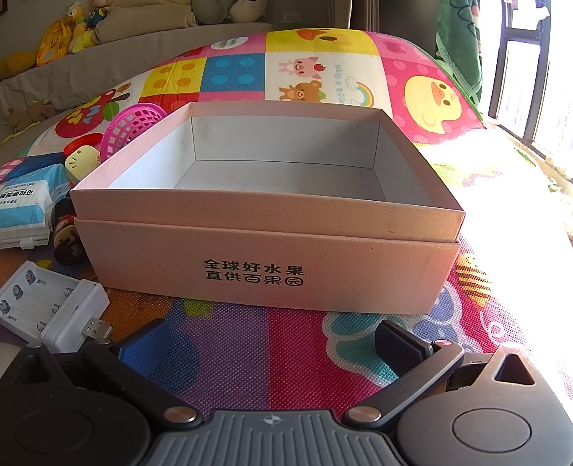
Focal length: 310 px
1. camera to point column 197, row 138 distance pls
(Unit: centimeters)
It's roughly 31.1 centimeters from the lens.
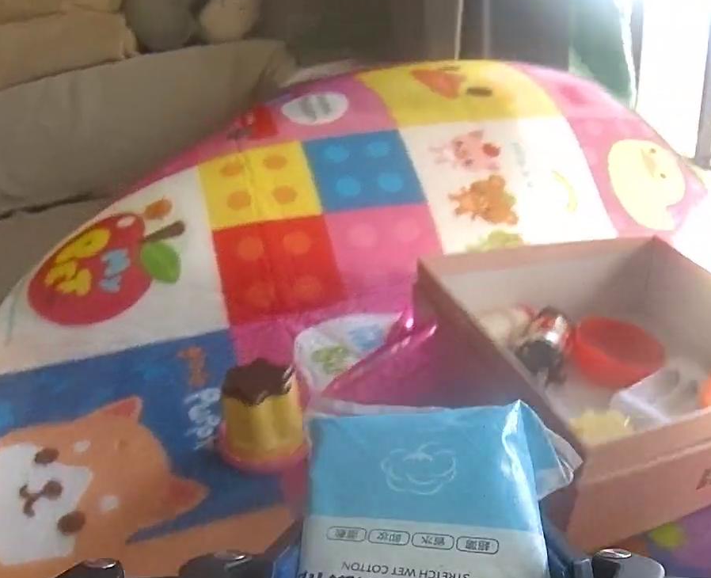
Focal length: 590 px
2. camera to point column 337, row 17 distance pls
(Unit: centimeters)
It's roughly 133.1 centimeters from the lens.
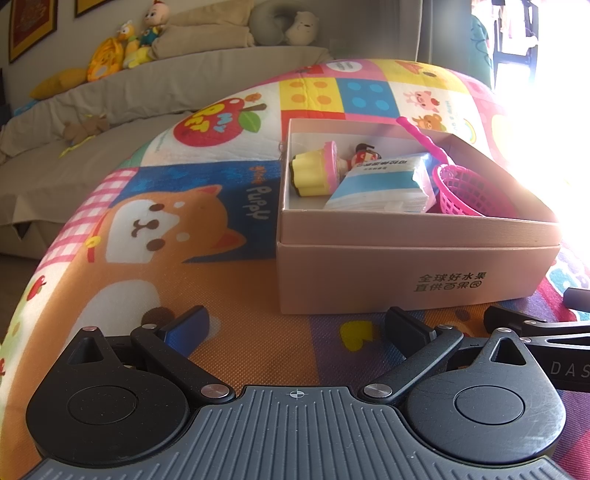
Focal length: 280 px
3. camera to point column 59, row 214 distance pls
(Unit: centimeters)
It's roughly 65.6 centimeters from the lens.
